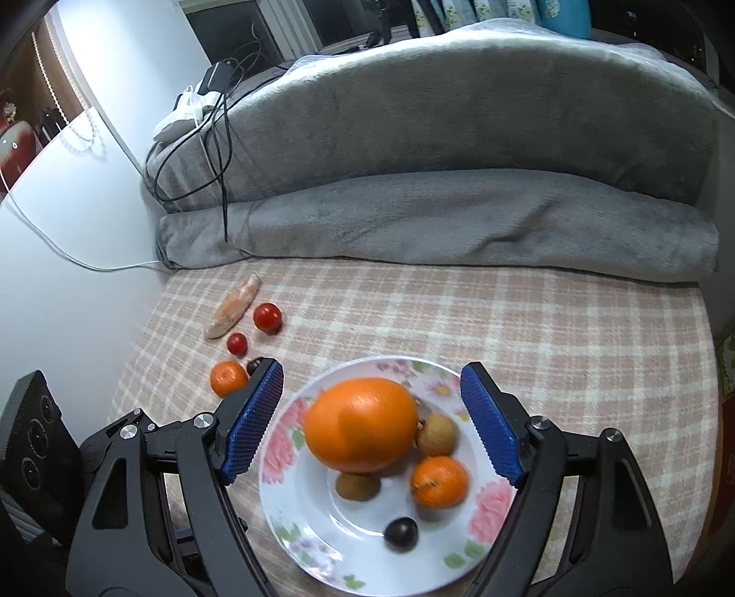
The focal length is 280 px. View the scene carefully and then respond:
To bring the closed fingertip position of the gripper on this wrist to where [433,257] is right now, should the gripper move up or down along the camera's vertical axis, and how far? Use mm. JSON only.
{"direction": "up", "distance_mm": 68}

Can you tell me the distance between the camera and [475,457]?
0.492ft

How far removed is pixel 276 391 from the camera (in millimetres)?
106

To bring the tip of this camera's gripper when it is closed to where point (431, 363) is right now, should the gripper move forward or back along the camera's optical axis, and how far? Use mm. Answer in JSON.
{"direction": "forward", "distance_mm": 59}

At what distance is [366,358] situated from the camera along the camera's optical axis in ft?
0.679

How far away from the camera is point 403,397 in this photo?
0.526 ft

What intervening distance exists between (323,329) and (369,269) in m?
0.081

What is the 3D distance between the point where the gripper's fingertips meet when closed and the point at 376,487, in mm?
108

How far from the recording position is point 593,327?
0.185 metres

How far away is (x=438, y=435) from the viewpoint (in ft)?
0.518

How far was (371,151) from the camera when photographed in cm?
25.9

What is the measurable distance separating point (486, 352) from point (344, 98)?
0.833 ft

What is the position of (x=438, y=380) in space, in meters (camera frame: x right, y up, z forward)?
(0.047, -0.062, 0.184)

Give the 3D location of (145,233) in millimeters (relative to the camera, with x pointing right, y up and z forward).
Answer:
(-438, 112, 419)

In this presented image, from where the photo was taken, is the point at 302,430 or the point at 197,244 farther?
the point at 197,244

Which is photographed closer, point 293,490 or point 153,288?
point 293,490

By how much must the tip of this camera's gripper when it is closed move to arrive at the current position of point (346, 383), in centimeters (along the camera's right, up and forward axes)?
(-1.6, -2.2, 4.0)

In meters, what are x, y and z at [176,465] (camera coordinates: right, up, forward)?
(-0.056, -0.051, 0.056)

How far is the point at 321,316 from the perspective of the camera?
0.943 ft

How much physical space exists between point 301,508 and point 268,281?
267 mm

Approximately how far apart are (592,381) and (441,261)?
0.180m

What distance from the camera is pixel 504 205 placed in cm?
22.3

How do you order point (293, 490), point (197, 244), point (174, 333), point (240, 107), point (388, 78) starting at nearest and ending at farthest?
1. point (293, 490)
2. point (388, 78)
3. point (240, 107)
4. point (174, 333)
5. point (197, 244)

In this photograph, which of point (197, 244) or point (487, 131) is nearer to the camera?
point (487, 131)

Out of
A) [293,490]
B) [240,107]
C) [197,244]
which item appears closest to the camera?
[293,490]

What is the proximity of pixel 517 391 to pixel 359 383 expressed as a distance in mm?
120

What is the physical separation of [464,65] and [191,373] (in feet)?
1.422
